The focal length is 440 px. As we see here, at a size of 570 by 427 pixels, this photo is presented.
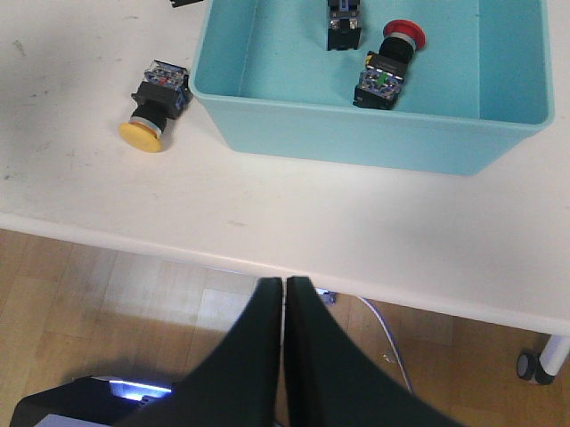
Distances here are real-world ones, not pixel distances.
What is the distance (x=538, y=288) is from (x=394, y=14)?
27.6 cm

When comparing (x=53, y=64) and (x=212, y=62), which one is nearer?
(x=212, y=62)

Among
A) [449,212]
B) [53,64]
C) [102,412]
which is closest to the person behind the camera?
[449,212]

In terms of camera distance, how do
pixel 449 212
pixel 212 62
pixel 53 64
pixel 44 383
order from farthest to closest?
1. pixel 44 383
2. pixel 53 64
3. pixel 449 212
4. pixel 212 62

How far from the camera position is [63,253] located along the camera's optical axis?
115.1 cm

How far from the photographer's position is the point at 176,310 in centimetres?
109.7

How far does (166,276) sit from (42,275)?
0.318 metres

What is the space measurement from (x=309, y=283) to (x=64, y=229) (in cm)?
32.6

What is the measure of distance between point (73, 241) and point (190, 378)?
35.0 cm

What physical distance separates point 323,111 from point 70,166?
240mm

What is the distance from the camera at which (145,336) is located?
1.079 metres

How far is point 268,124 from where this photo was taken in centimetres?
32.2

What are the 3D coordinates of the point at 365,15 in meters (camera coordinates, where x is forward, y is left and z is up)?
(0.428, -0.081, 0.182)

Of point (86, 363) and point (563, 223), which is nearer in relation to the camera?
point (563, 223)

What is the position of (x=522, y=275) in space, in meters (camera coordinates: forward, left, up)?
(0.342, -0.186, -0.056)

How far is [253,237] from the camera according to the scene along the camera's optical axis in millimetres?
364

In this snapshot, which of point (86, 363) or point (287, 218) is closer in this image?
point (287, 218)

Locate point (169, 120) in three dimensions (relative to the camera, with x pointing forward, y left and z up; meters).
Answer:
(0.404, 0.103, 0.076)

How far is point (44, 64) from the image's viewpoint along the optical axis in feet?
1.410

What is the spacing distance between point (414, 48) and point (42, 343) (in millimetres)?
1094

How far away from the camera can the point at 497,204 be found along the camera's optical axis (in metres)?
0.362

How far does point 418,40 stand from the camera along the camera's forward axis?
0.387m

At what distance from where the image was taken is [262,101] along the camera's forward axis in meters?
0.290
